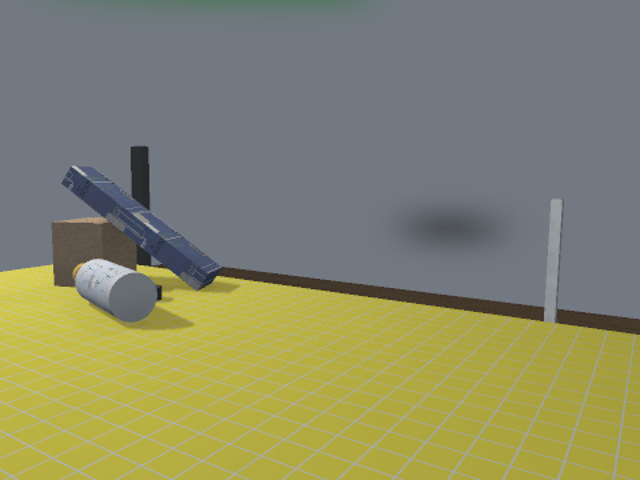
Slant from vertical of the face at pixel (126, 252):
0 degrees
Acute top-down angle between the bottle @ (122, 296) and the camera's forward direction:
41 degrees
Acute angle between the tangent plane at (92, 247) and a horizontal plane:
90 degrees
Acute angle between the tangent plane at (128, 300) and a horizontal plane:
90 degrees
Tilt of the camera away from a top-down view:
84 degrees
